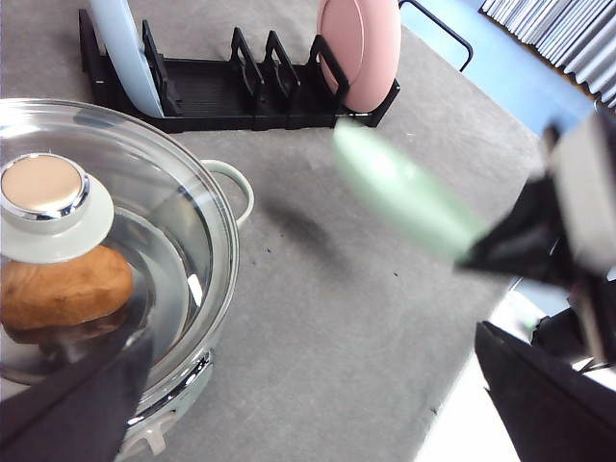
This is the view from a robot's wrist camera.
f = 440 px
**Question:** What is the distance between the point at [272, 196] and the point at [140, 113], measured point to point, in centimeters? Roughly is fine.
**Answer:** Best guess: 18 cm.

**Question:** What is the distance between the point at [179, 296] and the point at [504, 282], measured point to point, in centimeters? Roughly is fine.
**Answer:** Best guess: 45 cm.

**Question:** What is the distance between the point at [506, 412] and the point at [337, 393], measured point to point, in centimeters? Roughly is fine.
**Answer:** Best guess: 36 cm.

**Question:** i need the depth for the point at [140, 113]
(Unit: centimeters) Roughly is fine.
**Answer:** Estimated at 49 cm.

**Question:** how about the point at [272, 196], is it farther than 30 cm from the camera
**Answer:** Yes

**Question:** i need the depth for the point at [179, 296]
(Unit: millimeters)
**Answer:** Maybe 397 mm.

